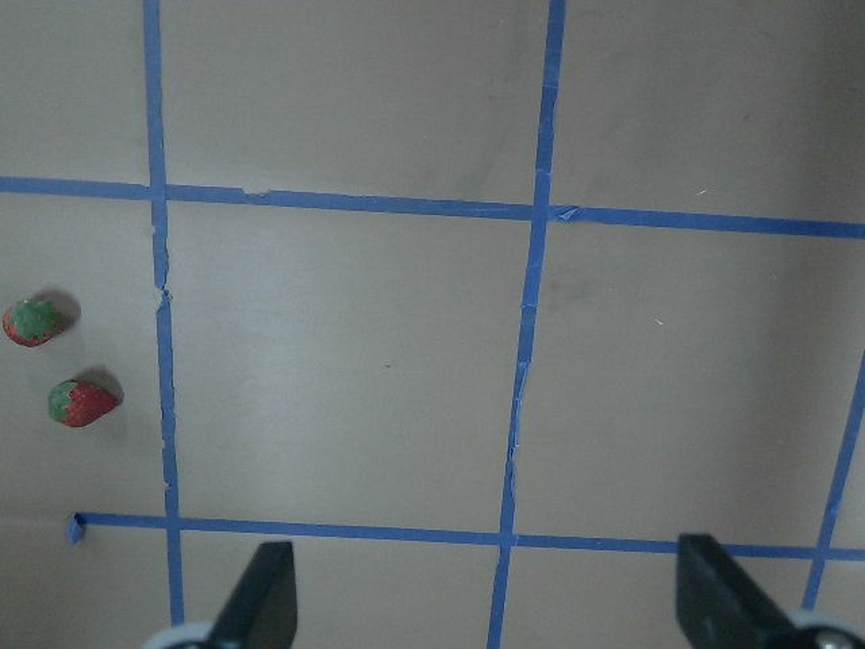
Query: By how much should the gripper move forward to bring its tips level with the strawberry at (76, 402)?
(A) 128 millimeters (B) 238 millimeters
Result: B
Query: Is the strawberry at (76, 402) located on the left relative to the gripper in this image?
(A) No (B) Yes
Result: B
